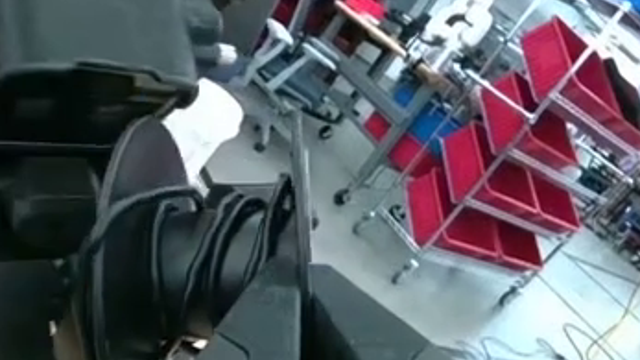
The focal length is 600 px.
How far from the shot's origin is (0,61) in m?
0.110

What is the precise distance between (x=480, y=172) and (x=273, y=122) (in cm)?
141.4

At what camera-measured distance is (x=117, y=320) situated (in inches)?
4.56

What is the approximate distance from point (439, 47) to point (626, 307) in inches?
114.07

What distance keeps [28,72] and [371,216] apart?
358.5cm

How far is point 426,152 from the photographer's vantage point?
3.557 m

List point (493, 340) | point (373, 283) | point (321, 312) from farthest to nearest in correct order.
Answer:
point (493, 340) > point (373, 283) > point (321, 312)

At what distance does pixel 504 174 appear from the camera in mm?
3373

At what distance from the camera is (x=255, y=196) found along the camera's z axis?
127mm

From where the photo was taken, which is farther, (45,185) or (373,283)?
(373,283)

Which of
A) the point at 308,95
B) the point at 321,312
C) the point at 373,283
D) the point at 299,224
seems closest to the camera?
the point at 321,312

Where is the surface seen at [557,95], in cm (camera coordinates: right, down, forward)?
(113.9, -41.0, 305.2)

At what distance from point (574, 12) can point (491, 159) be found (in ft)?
2.912

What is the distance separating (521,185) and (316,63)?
1.431 meters

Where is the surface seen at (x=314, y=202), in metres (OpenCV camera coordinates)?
(-0.043, 0.131, 3.532)

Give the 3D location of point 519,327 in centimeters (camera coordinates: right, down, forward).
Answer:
(121.8, 91.7, 386.3)

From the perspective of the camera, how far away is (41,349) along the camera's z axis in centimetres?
12.9

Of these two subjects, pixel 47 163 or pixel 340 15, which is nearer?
pixel 47 163

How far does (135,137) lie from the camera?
0.418ft

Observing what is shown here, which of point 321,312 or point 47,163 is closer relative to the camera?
point 321,312

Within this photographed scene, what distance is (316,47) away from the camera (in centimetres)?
372.7

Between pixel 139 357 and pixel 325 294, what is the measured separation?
0.051 metres

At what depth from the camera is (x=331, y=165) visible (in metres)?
4.134
